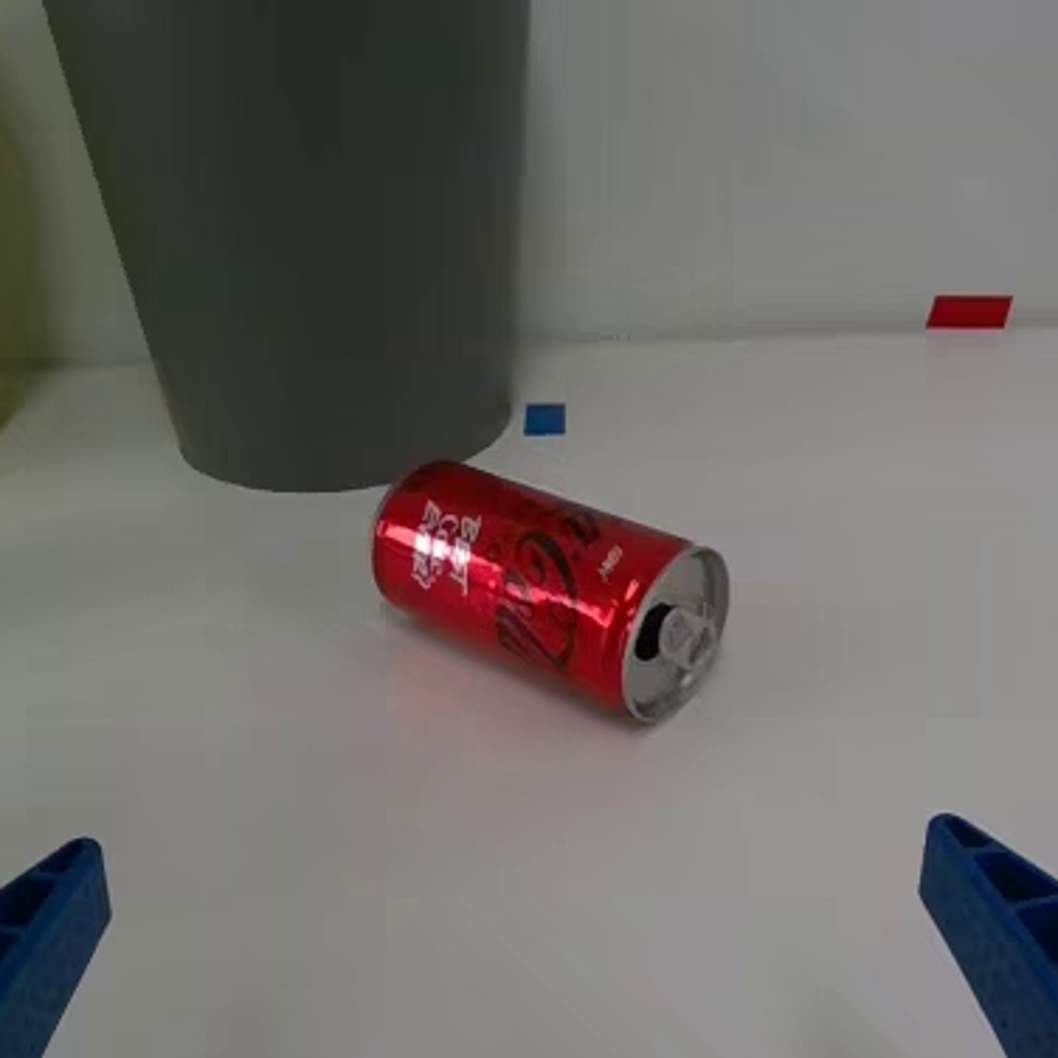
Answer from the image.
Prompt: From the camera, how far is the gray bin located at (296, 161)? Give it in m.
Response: The gray bin located at (296, 161) sits about 0.39 metres away.

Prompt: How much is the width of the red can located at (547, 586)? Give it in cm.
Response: I'd estimate 5 centimetres.

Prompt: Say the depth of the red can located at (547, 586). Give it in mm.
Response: It's roughly 313 millimetres from the lens.

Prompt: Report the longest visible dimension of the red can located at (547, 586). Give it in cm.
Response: Looks like 12 centimetres.

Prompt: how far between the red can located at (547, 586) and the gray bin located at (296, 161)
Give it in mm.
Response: 188 millimetres or so.

